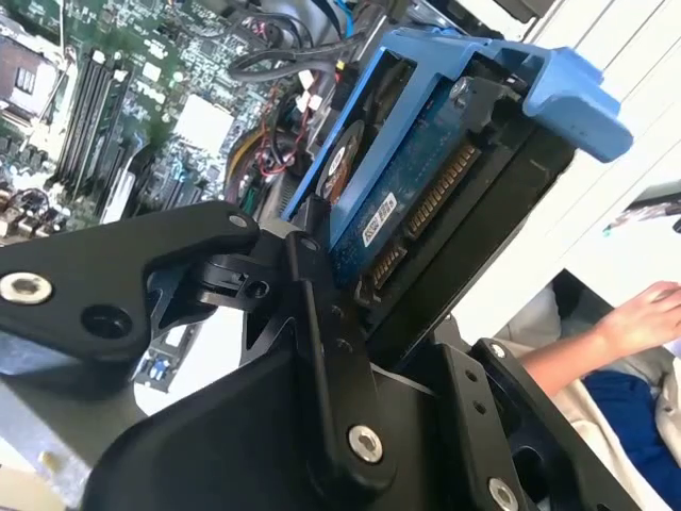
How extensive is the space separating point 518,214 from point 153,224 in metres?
0.08

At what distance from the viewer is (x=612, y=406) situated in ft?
2.41

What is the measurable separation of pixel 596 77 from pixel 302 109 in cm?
29.3

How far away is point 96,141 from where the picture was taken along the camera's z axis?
0.40 metres

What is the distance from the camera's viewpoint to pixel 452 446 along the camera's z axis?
8.1cm

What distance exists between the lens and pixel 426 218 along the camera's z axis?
104mm

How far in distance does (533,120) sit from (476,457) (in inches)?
2.64

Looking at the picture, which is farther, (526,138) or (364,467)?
(526,138)

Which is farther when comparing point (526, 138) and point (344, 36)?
point (344, 36)

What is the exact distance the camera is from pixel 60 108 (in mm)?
396

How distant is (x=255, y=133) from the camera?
35.8 cm

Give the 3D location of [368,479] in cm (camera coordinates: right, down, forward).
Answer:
(0.4, 3.3, 6.1)

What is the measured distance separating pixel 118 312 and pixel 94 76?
0.39 m

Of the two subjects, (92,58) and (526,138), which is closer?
(526,138)

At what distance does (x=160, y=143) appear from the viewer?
41.8 centimetres

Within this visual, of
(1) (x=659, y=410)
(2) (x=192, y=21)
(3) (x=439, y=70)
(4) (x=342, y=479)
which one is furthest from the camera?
(1) (x=659, y=410)

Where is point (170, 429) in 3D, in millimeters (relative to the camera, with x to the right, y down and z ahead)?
(-24, 25, 60)

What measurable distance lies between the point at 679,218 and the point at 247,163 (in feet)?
2.03

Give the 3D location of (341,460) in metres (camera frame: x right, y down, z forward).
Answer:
(0.000, 0.030, 0.061)

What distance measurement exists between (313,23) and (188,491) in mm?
396

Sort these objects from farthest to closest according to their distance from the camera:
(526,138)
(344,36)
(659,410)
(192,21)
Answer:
(659,410)
(192,21)
(344,36)
(526,138)

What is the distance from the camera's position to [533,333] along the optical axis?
2.413 feet

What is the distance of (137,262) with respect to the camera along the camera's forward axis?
0.08 metres
